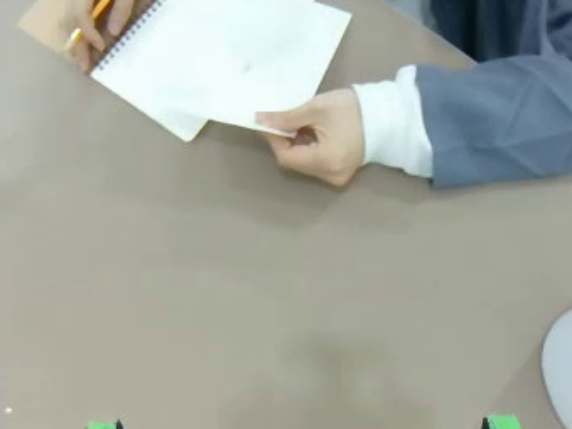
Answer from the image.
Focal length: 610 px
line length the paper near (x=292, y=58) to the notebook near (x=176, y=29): 130 mm
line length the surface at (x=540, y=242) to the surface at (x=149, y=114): 395 mm
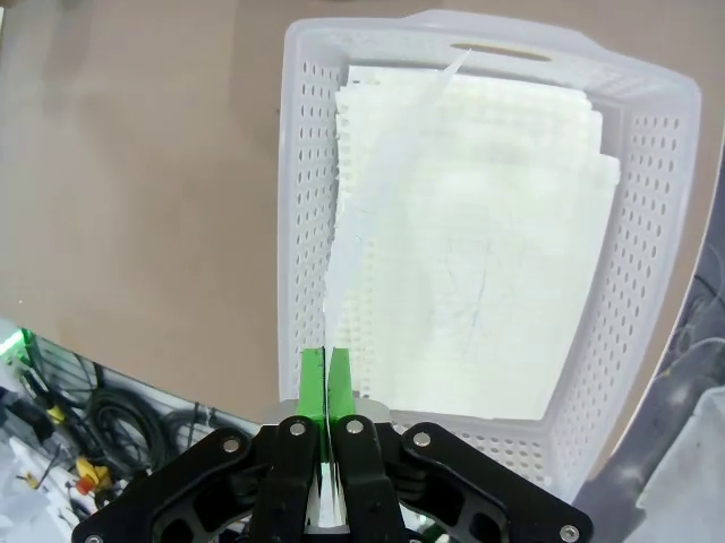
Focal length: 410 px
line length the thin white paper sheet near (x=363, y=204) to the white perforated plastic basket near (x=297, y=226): 57 mm
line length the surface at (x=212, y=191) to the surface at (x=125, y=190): 96 mm
